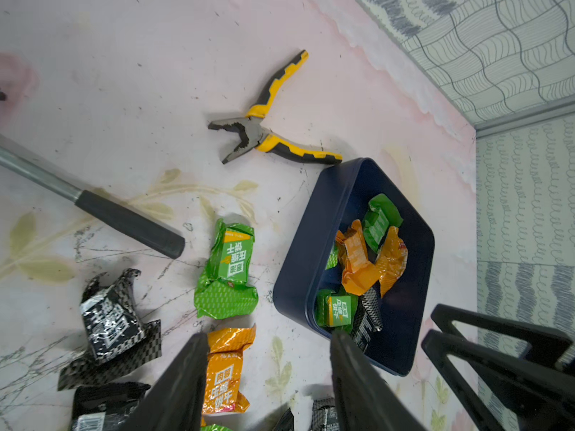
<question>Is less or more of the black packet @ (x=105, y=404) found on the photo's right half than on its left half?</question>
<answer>less</answer>
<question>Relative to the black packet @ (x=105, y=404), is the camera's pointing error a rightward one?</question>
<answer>yes</answer>
